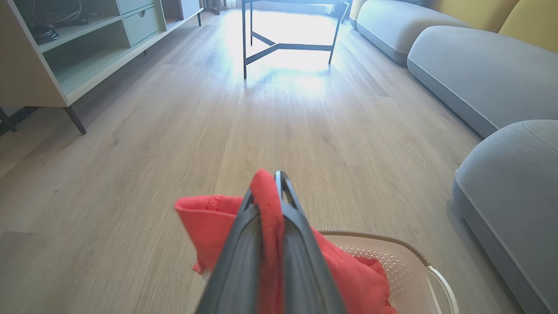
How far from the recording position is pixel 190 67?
1.440 m

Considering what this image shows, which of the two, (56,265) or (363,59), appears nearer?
(56,265)

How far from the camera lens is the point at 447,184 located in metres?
0.784

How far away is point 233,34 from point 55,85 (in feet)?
5.434

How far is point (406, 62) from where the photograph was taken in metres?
1.651

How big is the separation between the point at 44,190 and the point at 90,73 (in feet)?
1.718

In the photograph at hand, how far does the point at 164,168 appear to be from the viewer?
775 millimetres

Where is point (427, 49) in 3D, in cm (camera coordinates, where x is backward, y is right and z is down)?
(-134.0, 96.6, -65.2)

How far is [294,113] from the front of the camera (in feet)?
3.572

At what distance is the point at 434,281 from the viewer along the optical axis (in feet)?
1.250

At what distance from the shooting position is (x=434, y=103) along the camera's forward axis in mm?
1267

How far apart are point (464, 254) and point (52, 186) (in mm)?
1312

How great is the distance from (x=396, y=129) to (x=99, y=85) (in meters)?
1.636

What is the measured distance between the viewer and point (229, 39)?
1933mm

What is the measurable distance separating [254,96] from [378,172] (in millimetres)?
741

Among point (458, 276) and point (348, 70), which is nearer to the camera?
point (458, 276)

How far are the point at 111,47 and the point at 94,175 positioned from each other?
775 mm

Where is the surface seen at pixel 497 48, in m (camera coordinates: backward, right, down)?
(-0.985, 1.077, -0.502)

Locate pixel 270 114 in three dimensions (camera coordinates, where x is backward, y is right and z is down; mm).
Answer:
(-1071, -33, -182)

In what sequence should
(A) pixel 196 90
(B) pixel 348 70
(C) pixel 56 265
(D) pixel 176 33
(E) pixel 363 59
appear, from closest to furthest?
(C) pixel 56 265 < (A) pixel 196 90 < (B) pixel 348 70 < (E) pixel 363 59 < (D) pixel 176 33

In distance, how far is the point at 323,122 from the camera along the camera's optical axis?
104.2 cm

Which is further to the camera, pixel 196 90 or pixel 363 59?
pixel 363 59

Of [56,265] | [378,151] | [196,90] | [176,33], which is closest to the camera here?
[56,265]
